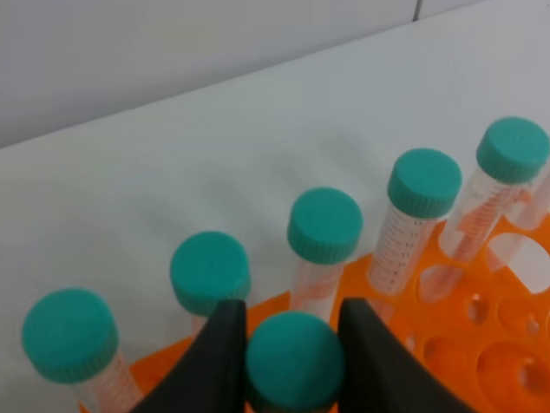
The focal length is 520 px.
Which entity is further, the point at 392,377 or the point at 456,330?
the point at 456,330

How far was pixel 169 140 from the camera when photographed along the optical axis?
0.310m

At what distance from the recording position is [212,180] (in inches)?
11.58

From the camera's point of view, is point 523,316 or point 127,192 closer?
point 523,316

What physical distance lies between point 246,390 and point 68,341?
44 mm

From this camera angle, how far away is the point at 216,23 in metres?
0.317

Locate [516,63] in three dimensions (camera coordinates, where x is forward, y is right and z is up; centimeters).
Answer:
(37.2, 16.9, 10.0)

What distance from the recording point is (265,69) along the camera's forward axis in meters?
0.355

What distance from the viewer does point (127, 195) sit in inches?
11.21

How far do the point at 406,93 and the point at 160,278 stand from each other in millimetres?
201

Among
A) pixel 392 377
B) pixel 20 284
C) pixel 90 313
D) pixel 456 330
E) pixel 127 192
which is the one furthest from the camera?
pixel 127 192

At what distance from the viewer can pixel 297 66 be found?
35.7 centimetres

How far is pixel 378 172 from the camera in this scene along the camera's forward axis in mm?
304

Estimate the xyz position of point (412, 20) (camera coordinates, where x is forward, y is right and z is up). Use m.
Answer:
(0.400, 0.104, 0.140)

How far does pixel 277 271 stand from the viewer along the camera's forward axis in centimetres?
26.2

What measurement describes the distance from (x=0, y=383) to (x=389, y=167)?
0.733 ft

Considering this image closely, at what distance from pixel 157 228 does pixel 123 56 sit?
0.343ft
